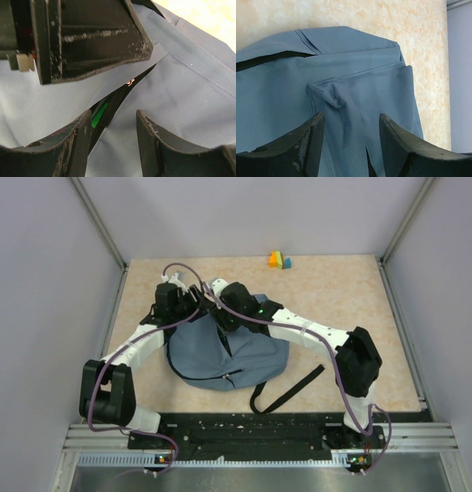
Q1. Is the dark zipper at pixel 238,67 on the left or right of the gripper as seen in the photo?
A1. That's left.

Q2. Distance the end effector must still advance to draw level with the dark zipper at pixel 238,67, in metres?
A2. 0.039 m in the pointing direction.

